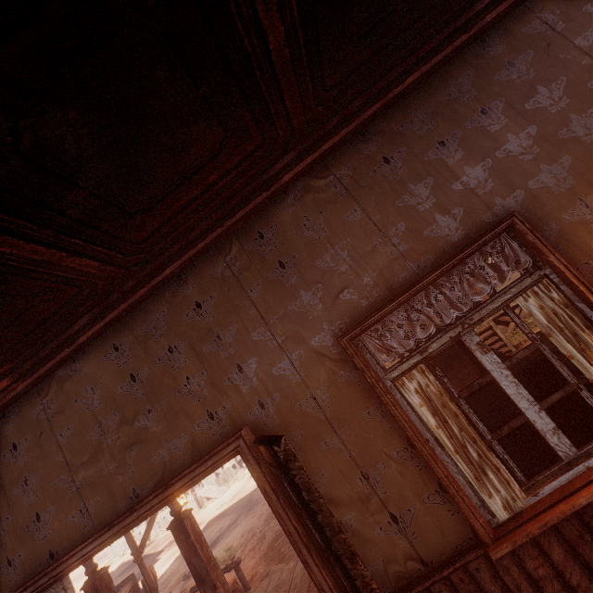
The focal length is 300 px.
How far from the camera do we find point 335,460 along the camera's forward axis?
7.27ft

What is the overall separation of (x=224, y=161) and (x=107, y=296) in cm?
161

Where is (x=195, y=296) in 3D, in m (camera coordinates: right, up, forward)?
(-0.89, 0.00, 2.62)

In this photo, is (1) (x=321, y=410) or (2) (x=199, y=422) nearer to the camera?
(1) (x=321, y=410)

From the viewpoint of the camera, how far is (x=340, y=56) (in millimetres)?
2004

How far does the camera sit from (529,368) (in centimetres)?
272

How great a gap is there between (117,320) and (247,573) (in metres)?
8.97

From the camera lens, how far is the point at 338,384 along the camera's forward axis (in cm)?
228

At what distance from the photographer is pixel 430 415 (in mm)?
2080

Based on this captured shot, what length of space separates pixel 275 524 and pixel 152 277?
10501 millimetres

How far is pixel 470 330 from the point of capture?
2.14 meters

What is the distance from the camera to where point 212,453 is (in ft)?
7.54

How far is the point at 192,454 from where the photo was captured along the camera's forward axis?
96.1 inches

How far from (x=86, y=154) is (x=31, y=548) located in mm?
3389

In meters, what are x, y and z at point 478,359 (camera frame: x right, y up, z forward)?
(1.31, -0.45, 2.13)

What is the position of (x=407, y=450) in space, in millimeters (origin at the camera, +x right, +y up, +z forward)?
(794, -1107, 2127)

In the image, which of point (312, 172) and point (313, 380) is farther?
point (312, 172)

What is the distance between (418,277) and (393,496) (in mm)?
1592

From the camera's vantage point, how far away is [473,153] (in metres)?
2.31

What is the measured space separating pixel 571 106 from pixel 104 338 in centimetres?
428
